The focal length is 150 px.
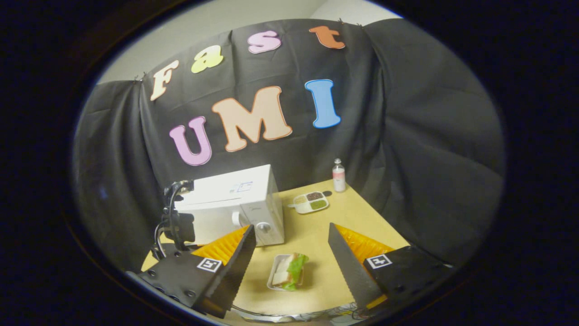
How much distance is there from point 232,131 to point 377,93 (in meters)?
0.862

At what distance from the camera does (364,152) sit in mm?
790

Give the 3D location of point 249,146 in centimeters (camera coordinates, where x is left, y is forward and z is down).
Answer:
(20.6, 71.4, -12.2)

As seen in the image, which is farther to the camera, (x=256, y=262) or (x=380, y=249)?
(x=256, y=262)

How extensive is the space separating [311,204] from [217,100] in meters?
0.745

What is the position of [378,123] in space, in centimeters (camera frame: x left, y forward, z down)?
(-52.7, 71.3, -29.8)

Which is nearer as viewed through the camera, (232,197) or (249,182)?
(232,197)

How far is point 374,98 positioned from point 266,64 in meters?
0.633

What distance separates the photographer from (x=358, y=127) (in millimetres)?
718

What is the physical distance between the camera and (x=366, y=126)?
73.7 centimetres

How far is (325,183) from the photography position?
31.95 inches

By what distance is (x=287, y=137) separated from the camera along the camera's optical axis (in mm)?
717

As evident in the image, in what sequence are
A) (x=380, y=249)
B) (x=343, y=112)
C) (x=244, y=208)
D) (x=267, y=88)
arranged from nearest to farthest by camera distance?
1. (x=380, y=249)
2. (x=244, y=208)
3. (x=267, y=88)
4. (x=343, y=112)

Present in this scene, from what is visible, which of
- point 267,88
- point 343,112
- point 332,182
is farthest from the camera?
point 332,182

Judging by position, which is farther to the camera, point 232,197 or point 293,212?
point 293,212

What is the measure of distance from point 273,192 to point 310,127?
409mm

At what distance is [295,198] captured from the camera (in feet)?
2.342

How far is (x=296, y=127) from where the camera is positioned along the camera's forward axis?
2.300 ft

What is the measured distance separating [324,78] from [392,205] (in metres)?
1.012

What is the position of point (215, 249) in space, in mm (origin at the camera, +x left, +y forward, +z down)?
(58, 86, 73)

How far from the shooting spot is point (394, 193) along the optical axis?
2.587 feet

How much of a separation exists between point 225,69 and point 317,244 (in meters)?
0.988

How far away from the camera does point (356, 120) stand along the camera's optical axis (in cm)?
69.4
